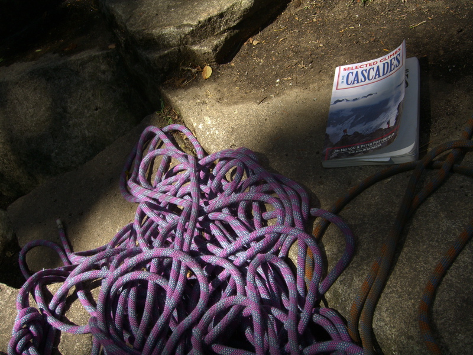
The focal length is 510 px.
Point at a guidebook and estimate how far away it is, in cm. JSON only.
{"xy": [374, 112], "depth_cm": 84.0}
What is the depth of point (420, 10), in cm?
95.4
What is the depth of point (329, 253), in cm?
73.6
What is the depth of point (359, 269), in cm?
70.7
